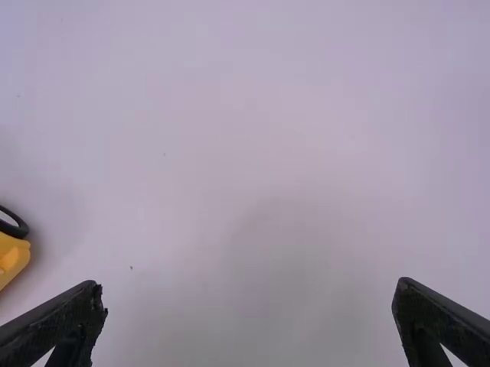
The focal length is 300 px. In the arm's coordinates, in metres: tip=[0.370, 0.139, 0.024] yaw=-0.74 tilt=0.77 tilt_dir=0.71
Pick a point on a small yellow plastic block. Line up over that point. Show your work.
Small yellow plastic block: pixel (14, 250)
Going straight down, the gripper lands at: (234, 291)
Gap right in the picture ≈ -0.099 m
Gap up in the picture ≈ 0.018 m
Picture right, in the arm's axes = (cos(yaw), sin(yaw)) = (cos(-0.74), sin(-0.74)) = (0.738, -0.674)
Picture up, in the arm's axes = (-sin(yaw), cos(yaw)) = (0.674, 0.738)
Move = gap right × picture right + gap up × picture up = -0.099 × (0.738, -0.674) + 0.018 × (0.674, 0.738) = (-0.061, 0.080) m
Target = tip + move = (0.370, 0.139) + (-0.061, 0.080) = (0.309, 0.219) m
Distance to move = √((-0.061)² + 0.080²) = 0.101 m
Lined up already (within 0.02 m)? 0.101 ≥ 0.02, so no
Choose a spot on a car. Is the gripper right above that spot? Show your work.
Car: pixel (14, 229)
Going straight down, the gripper lands at: (234, 291)
Gap right in the picture ≈ -0.103 m
Gap up in the picture ≈ 0.028 m
Picture right, in the arm's axes = (cos(yaw), sin(yaw)) = (cos(-0.74), sin(-0.74)) = (0.738, -0.674)
Picture up, in the arm's axes = (-sin(yaw), cos(yaw)) = (0.674, 0.738)
Move = gap right × picture right + gap up × picture up = -0.103 × (0.738, -0.674) + 0.028 × (0.674, 0.738) = (-0.057, 0.090) m
Target = tip + move = (0.370, 0.139) + (-0.057, 0.090) = (0.313, 0.229) m
Distance to move = √((-0.057)² + 0.090²) = 0.107 m
Lined up (within 0.02 m)? 0.107 ≥ 0.02, so no
